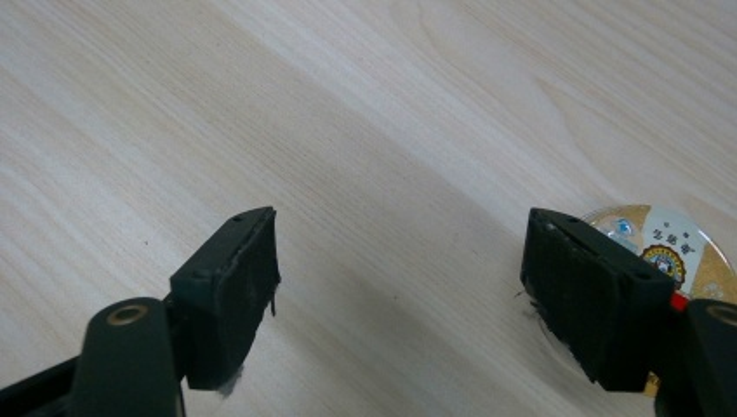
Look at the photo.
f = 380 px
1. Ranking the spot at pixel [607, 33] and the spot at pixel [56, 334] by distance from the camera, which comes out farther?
Of the two, the spot at pixel [607, 33] and the spot at pixel [56, 334], the farther is the spot at pixel [607, 33].
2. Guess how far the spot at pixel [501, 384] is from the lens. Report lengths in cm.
The picture puts the spot at pixel [501, 384] at a depth of 15.1 centimeters.
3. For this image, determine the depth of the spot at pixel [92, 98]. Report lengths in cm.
The distance between the lens and the spot at pixel [92, 98] is 16.3 centimeters.
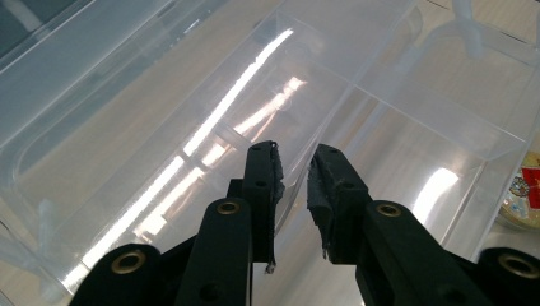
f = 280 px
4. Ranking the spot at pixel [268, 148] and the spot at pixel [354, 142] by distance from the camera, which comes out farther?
Of the two, the spot at pixel [268, 148] and the spot at pixel [354, 142], the farther is the spot at pixel [354, 142].
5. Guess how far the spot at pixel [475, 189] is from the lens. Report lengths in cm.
The picture puts the spot at pixel [475, 189] at a depth of 27.0 centimeters.
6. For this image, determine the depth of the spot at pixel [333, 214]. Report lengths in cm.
The distance between the lens and the spot at pixel [333, 214] is 7.9 centimeters.
